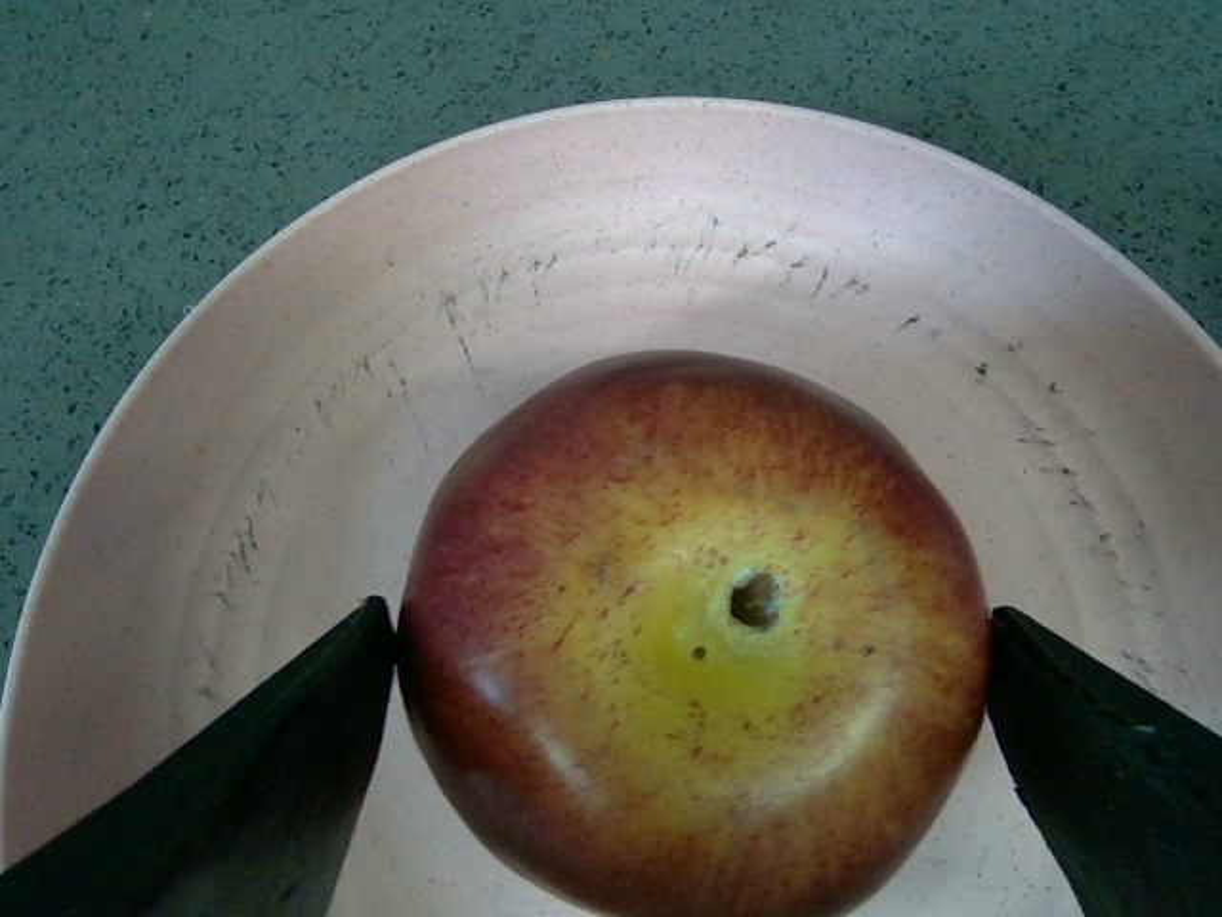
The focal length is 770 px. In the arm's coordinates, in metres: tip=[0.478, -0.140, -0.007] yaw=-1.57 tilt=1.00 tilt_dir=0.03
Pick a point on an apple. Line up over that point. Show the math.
Apple: pixel (692, 652)
Spot straight below the gripper: (676, 630)
Gap right in the picture ≈ 0.000 m
Gap up in the picture ≈ -0.008 m
Picture right, in the arm's axes = (cos(yaw), sin(yaw)) = (cos(-1.57), sin(-1.57)) = (0.001, -1.000)
Picture up, in the arm's axes = (-sin(yaw), cos(yaw)) = (1.000, 0.001)
Move = gap right × picture right + gap up × picture up = 0.000 × (0.001, -1.000) + (-0.008) × (1.000, 0.001) = (-0.008, 0.000) m
Goal = tip + move = (0.478, -0.140) + (-0.008, 0.000) = (0.470, -0.140) m
Distance to move = √((-0.008)² + 0.000²) = 0.008 m
Lined up before the move (within 0.02 m)? 0.008 < 0.02, so yes
